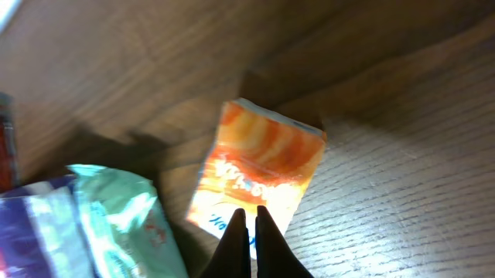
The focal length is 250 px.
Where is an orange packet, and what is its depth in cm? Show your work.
Location: (259, 174)
Edge pixels: (204, 161), (300, 199)
Size in pixels = sqrt((300 - 204)^2 + (199 - 161)^2) = 103 px
True size ≈ 5.2 cm
Distance from the camera = focal length * true size / size in pixels = 250 * 5.2 / 103 = 12.6 cm
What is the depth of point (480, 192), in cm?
11.5
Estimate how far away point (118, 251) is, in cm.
14.0
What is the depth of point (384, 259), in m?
0.134
